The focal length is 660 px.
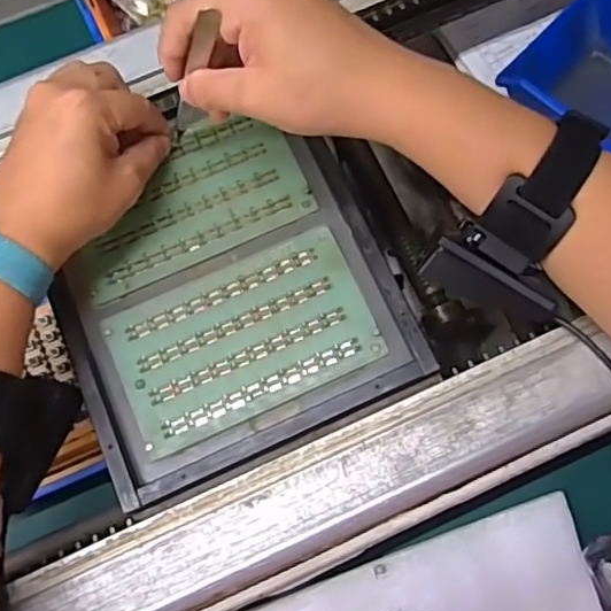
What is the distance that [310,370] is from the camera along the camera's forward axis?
14.05 inches

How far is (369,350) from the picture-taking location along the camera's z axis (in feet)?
1.172

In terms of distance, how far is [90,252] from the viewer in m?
0.390

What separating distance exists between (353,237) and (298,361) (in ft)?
0.257

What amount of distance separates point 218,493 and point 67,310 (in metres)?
0.135

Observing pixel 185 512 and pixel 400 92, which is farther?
pixel 185 512

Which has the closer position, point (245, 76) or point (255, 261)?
point (245, 76)

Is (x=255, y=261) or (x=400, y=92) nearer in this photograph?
(x=400, y=92)

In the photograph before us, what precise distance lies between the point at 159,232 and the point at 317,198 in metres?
0.094

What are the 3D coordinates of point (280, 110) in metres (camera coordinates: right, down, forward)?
(-0.011, -0.085, 0.291)

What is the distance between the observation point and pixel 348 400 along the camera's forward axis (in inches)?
13.44

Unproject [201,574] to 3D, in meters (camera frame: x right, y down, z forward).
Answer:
(-0.050, 0.131, 0.324)

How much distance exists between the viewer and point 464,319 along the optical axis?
421 mm

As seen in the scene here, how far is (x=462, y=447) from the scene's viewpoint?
12.93 inches

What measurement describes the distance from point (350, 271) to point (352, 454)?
4.02 inches

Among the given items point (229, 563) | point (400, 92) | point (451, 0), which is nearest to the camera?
point (400, 92)

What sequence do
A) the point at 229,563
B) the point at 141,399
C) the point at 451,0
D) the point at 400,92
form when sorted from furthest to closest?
the point at 451,0 → the point at 141,399 → the point at 229,563 → the point at 400,92

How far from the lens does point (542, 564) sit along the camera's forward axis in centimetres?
36.3

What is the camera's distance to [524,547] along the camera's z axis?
1.201ft

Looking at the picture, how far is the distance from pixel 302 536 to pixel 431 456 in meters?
0.075

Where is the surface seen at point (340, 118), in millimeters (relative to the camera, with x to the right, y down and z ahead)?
(15, -81, 288)

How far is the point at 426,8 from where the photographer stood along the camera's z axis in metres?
0.437

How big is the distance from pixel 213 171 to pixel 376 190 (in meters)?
0.122
